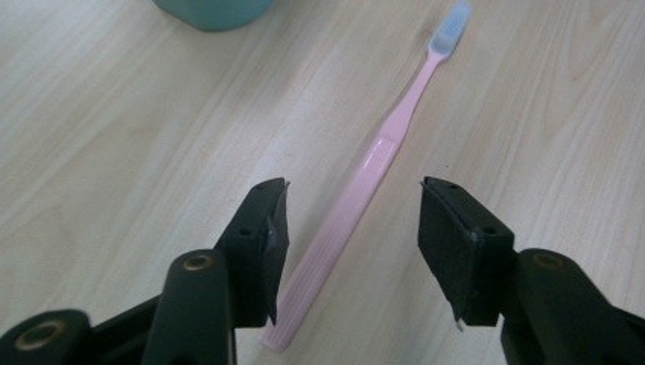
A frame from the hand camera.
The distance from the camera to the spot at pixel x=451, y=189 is 3.7 inches.
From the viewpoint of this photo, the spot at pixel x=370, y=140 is 6.3 inches away.
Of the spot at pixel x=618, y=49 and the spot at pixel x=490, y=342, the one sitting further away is the spot at pixel x=618, y=49.
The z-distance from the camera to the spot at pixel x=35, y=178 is 5.7 inches.
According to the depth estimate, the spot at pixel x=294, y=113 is 6.3 inches from the camera.
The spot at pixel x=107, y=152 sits 5.9 inches from the camera.
